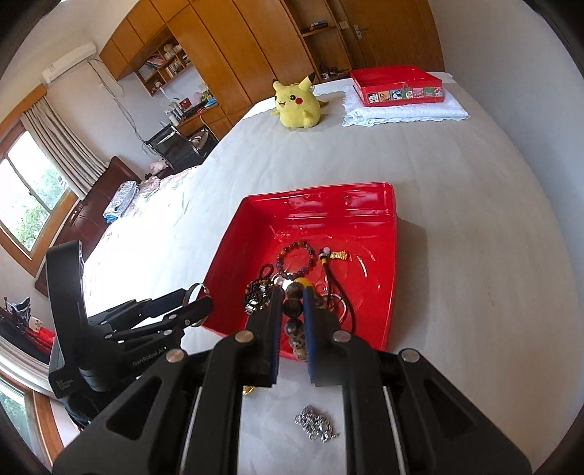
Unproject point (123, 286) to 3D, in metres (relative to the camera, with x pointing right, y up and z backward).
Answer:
(-0.552, -0.154, -0.561)

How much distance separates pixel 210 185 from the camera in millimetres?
612

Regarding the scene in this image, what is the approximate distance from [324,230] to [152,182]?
2326 millimetres

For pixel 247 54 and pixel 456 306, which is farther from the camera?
pixel 247 54

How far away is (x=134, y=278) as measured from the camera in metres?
0.519

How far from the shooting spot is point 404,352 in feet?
0.222

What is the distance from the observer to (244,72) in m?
1.649

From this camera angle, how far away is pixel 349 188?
30.0 cm

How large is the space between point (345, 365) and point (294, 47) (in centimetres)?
211.8

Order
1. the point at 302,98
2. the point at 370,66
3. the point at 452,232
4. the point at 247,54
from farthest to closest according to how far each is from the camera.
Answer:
the point at 370,66
the point at 247,54
the point at 302,98
the point at 452,232

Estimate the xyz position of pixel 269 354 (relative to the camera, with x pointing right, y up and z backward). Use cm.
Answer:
(-0.9, -4.4, -7.8)

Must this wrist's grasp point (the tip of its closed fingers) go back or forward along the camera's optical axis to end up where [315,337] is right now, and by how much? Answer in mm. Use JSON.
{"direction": "back", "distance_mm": 48}

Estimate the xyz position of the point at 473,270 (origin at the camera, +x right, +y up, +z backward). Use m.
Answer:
(0.233, -0.041, -0.217)

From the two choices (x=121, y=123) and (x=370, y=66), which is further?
(x=121, y=123)

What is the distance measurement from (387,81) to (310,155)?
1.474 ft

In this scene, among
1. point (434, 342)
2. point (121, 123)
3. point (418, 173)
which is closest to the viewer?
point (434, 342)

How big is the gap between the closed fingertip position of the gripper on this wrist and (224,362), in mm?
68

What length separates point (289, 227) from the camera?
38.8cm

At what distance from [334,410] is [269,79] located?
7.457ft

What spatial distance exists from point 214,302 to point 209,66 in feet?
7.622

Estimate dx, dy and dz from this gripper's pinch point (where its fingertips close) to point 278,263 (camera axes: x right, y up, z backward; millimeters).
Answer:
(-24, -1, -216)

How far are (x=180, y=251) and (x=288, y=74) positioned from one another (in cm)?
191.3

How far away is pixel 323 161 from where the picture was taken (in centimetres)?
46.6

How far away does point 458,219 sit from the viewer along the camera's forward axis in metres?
0.265

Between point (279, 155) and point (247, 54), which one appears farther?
point (247, 54)

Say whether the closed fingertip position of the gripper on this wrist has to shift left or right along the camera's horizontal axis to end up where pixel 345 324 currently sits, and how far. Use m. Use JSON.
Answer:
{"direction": "right", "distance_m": 0.063}

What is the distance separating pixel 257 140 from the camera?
67.2cm
